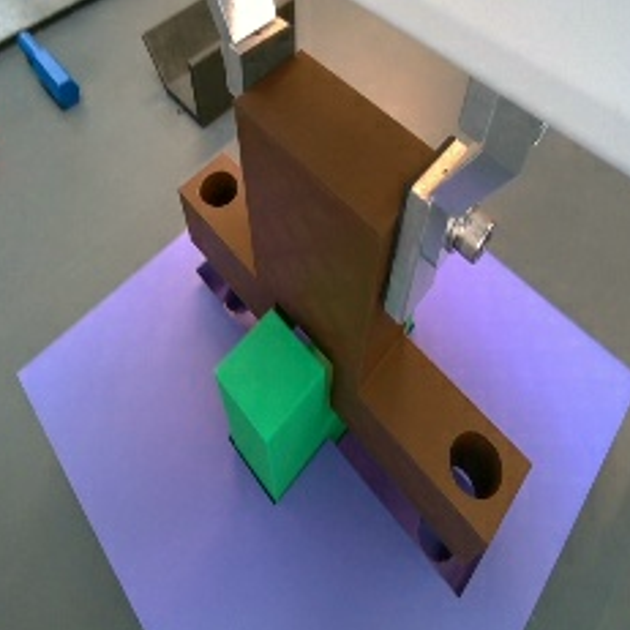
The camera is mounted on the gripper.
what depth is the spot at pixel (525, 432) at
(A) 67.1 centimetres (B) 37.5 centimetres (C) 21.0 centimetres
Answer:
C
what depth is the spot at pixel (342, 579) at
(A) 18.0 centimetres (B) 30.8 centimetres
Answer:
A
what depth is the spot at pixel (478, 358) at
(A) 42.7 centimetres (B) 151.0 centimetres (C) 22.7 centimetres (D) 80.3 centimetres
Answer:
C
what depth is the spot at pixel (287, 31) at
(A) 6.7 centimetres (B) 30.6 centimetres (C) 14.3 centimetres (D) 3.1 centimetres
Answer:
C
what depth is the spot at pixel (508, 58) at
(A) 3.0 centimetres (B) 6.4 centimetres
Answer:
B
what depth is the spot at pixel (448, 486) at
(A) 32.7 centimetres (B) 16.1 centimetres
Answer:
B
10 centimetres — is the spot at pixel (132, 211) closer than that to the camera?
(A) Yes (B) No
Answer:
B
How far from the spot at pixel (448, 486) is the spot at pixel (132, 211)?
(A) 18.3 centimetres (B) 29.2 centimetres
Answer:
B
